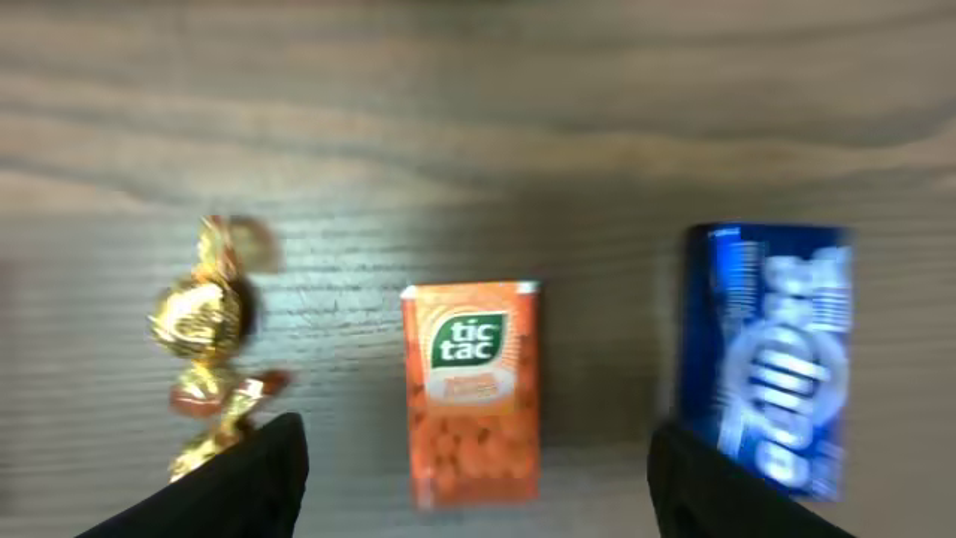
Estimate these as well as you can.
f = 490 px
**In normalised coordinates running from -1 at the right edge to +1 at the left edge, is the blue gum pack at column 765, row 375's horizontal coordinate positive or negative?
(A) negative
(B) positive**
A

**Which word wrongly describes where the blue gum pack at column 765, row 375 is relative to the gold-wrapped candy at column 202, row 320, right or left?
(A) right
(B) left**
B

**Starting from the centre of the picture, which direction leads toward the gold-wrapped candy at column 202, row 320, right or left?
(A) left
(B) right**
A

